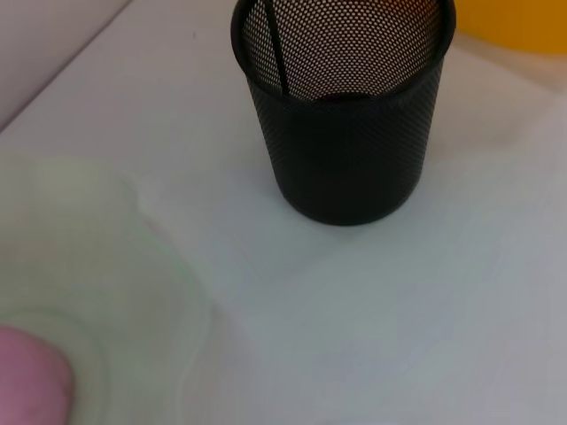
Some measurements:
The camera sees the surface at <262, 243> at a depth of 28.4 cm.
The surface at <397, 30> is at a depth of 24.4 cm.
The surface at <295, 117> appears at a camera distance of 19.7 cm.
